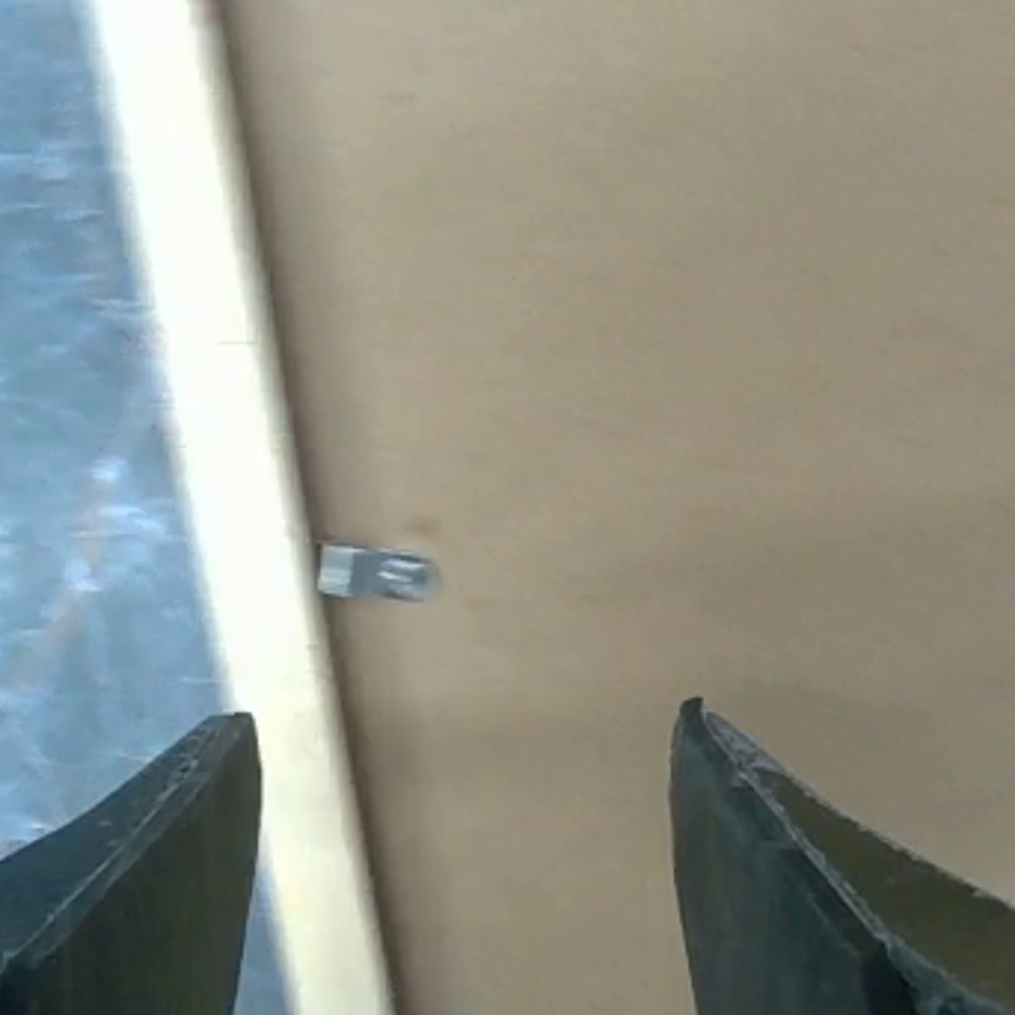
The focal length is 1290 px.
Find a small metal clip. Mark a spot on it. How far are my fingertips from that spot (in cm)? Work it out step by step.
Where the fingertips would meet: pixel (463, 740), depth: about 15.0 cm
Small metal clip: pixel (366, 574), depth: about 19.6 cm
Ahead = object depth - fingertip depth = 19.6 - 15.0 = 4.6 cm
Right of the fingertips: about -1.5 cm
Down from the fingertips: about -2.0 cm
Total distance = sqrt(ahead^2 + right^2 + down^2) = sqrt(4.6^2 + (-1.5)^2 + (-2.0)^2) = 5.2 cm
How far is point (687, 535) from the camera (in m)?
0.193
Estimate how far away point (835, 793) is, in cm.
20.4
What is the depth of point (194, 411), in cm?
18.1
